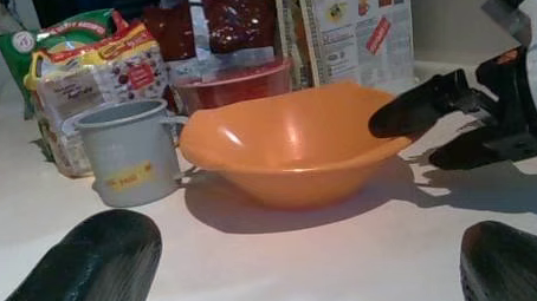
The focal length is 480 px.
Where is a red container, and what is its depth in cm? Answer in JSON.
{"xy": [267, 79], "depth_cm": 47.0}
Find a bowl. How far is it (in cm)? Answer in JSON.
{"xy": [302, 149], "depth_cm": 42.1}
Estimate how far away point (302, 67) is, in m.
0.55
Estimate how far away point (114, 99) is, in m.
0.51
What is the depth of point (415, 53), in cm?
61.6
